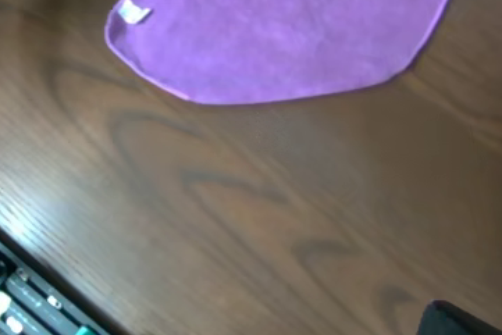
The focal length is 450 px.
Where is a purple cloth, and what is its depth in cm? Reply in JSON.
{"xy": [292, 6], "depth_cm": 50.1}
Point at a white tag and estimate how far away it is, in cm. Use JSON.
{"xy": [132, 13], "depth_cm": 49.8}
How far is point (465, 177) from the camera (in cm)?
46.6
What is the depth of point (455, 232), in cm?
45.6
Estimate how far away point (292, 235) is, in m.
0.456
